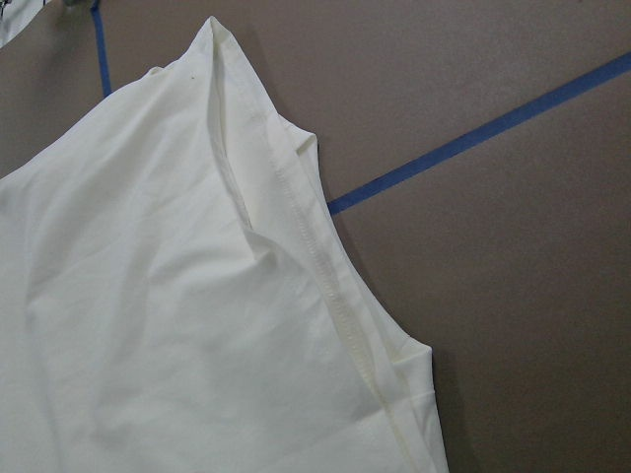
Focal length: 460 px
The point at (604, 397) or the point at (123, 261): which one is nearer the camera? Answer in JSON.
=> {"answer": "point at (604, 397)"}
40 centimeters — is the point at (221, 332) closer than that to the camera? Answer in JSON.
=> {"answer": true}
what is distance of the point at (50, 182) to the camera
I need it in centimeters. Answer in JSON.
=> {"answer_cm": 41.5}
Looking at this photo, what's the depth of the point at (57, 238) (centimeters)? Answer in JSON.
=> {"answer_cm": 40.8}
